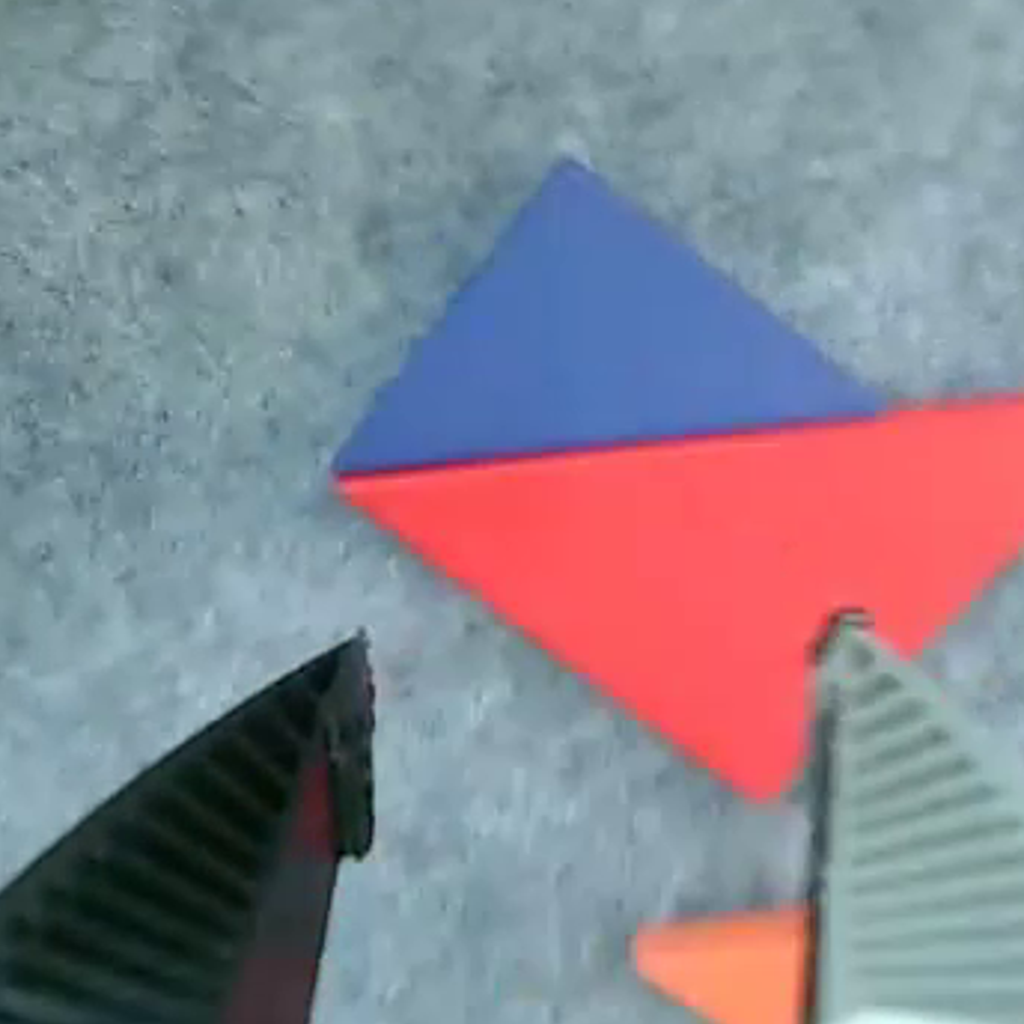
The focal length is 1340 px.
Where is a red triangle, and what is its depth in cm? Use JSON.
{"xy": [680, 570], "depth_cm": 16.3}
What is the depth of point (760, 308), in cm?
15.5
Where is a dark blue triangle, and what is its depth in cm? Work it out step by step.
Pixel: (596, 334)
Edge pixels: (578, 166), (609, 444)
Size in the image = √((609 - 578)² + (444 - 166)²) = 280 px
Real size ≈ 3.3 cm
Depth = focal length · real size / size in the image = 1340 · 3.3 / 280 = 15.8 cm
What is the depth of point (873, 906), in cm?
8.8
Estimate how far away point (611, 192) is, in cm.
15.5
